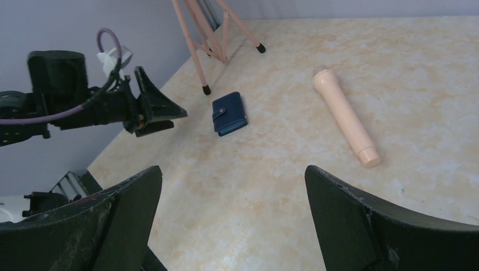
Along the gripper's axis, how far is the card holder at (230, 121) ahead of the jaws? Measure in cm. 29.9 centimetres
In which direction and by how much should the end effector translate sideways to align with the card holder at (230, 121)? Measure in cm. left by 1.6 centimetres
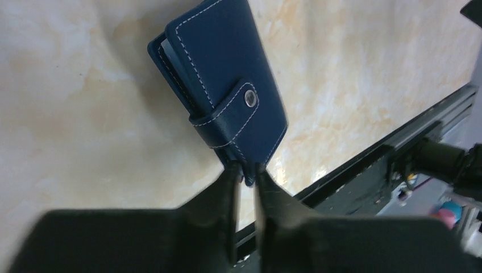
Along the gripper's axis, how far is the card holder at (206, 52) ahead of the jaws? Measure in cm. 2.1 centimetres
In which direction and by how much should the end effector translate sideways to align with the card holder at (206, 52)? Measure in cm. left by 1.8 centimetres
